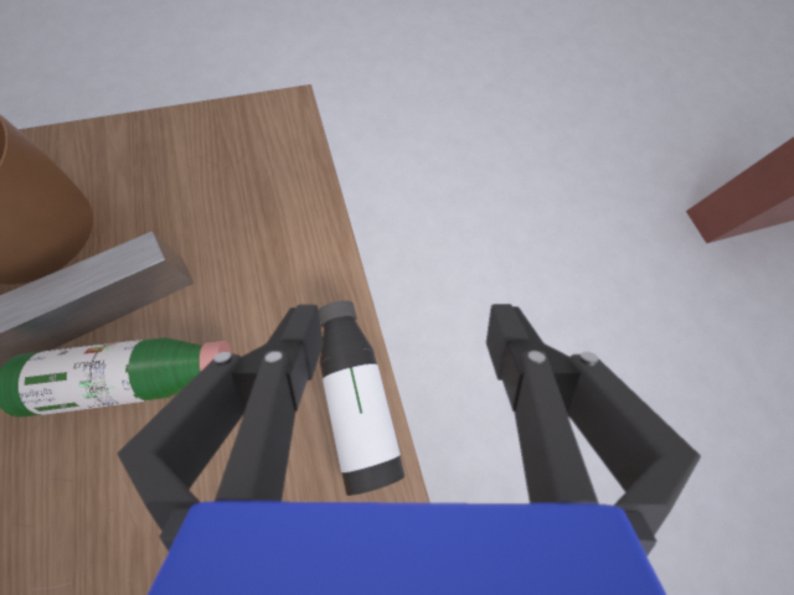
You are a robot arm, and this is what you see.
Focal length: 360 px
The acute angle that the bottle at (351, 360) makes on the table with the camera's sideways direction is 75 degrees.
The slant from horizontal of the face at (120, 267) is 0 degrees.
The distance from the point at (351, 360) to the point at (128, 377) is 15.6 cm.
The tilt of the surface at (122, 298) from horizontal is 90 degrees.
